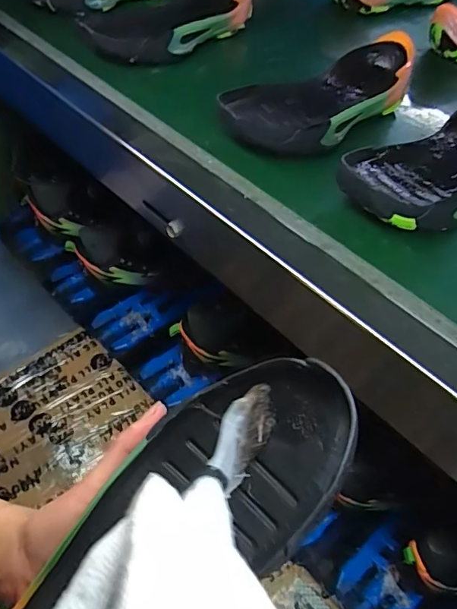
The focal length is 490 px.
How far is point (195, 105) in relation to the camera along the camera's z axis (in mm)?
649

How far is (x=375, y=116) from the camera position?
0.55m

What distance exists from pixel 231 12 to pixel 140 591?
660mm

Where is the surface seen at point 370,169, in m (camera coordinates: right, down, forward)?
(0.127, -0.119, 0.452)

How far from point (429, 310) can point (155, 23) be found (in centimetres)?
47.7

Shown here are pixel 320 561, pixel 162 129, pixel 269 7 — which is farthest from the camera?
pixel 320 561

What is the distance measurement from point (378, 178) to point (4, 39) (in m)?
0.51

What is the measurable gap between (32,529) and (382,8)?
77.1 centimetres

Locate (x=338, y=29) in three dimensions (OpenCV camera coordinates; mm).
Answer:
(154, -382, 720)

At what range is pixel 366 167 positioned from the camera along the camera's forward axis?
0.45 m

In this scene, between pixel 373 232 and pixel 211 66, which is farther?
pixel 211 66

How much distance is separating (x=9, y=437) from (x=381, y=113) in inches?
24.69

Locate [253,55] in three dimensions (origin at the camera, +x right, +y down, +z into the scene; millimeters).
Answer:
(33, -329, 680)

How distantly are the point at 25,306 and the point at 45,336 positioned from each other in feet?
0.28

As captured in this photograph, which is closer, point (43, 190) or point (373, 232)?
point (373, 232)

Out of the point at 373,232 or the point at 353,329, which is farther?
the point at 353,329

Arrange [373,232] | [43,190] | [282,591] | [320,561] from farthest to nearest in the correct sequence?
[43,190]
[320,561]
[282,591]
[373,232]

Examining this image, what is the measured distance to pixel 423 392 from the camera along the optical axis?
0.71 m

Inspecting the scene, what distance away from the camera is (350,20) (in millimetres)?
720

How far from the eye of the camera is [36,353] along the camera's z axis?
0.77 m

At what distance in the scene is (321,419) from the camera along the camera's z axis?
0.794 feet

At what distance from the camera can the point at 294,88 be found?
0.54 meters

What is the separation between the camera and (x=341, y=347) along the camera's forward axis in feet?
2.52
